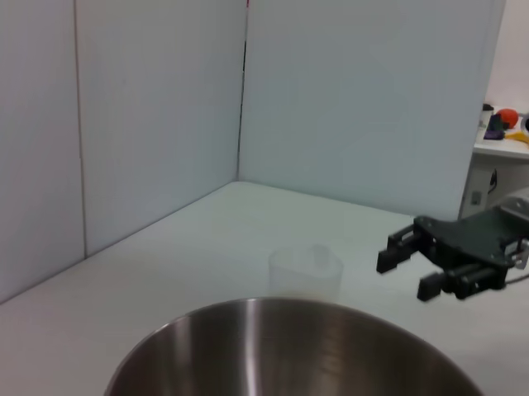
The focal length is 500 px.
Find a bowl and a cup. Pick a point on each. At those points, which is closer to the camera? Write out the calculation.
Bowl: pixel (289, 346), depth: about 38.4 cm
Cup: pixel (305, 271), depth: about 62.5 cm
Depths: 38.4 < 62.5
Closer: bowl
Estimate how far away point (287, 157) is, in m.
0.927
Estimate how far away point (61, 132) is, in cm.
53.8
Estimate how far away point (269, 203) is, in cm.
85.7
